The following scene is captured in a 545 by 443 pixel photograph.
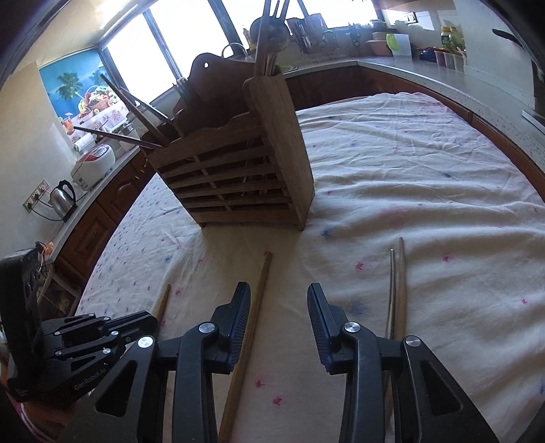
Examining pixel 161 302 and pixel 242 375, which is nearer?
pixel 242 375

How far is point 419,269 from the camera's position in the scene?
131mm

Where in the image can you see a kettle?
(63, 198)

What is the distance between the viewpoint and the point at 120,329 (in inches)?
5.17

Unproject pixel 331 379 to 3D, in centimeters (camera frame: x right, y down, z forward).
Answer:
(3.5, 9.2, 10.6)

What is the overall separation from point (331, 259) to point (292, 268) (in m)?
0.03

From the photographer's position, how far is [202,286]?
193 millimetres

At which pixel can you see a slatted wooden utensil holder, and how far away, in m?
(238,184), 0.180 m

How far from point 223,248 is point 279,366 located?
134 mm

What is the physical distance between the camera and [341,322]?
8.4cm

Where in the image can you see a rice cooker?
(94, 165)

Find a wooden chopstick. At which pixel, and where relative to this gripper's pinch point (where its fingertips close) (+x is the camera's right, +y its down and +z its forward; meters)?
(401, 290), offset (0.088, 0.004, -0.003)

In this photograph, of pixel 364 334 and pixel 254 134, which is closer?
pixel 364 334

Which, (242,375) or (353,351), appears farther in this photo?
(242,375)

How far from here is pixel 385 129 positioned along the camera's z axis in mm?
275

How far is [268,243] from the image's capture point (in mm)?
201

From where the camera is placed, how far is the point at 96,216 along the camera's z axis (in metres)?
0.79

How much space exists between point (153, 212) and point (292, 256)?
30.8 cm

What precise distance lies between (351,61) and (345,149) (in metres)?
1.04

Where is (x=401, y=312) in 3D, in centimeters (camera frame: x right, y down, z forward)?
(8.4, 5.3, 11.6)

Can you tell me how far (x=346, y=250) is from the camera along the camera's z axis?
16.7cm
